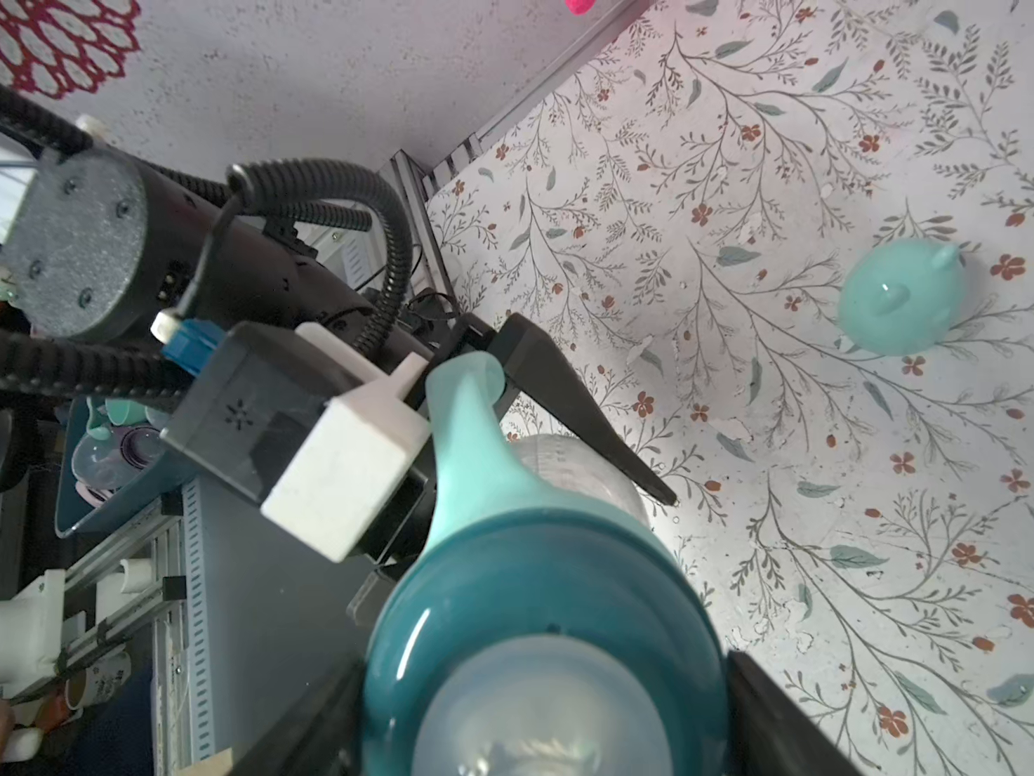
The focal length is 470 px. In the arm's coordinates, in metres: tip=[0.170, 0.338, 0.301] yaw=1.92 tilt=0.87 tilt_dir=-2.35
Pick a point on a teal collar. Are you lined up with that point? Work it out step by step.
Teal collar: pixel (532, 576)
Spot straight below the gripper: (546, 681)
Offset right in the picture ≈ 0.010 m (measured parallel to the ground, though from here the point appears left of the landing spot)
Offset up in the picture ≈ 0.019 m
Picture right, in the arm's axes = (cos(yaw), sin(yaw)) = (cos(1.92), sin(1.92)) = (-0.342, 0.940)
Picture up, in the arm's axes = (-sin(yaw), cos(yaw)) = (-0.940, -0.342)
Move = offset right × picture right + offset up × picture up = 0.010 × (-0.342, 0.940) + 0.019 × (-0.940, -0.342) = (-0.021, 0.003) m
Target = tip + move = (0.170, 0.338) + (-0.021, 0.003) = (0.149, 0.341) m
Distance to move = √((-0.021)² + 0.003²) = 0.021 m
Lined up (within 0.02 m)? 0.021 ≥ 0.02, so no
